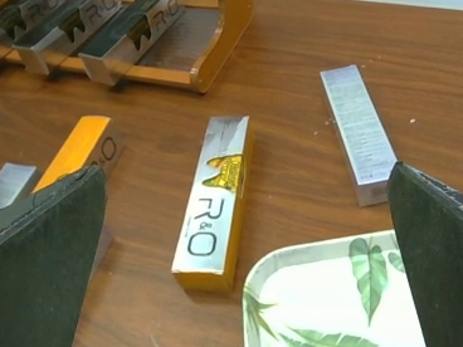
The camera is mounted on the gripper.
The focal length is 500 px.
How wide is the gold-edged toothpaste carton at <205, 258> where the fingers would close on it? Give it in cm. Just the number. 5.4
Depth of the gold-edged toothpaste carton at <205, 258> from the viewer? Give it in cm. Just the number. 43.4
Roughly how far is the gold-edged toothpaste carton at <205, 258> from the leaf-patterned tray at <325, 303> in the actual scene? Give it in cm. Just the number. 11.0
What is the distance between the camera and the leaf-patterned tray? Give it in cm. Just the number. 42.2
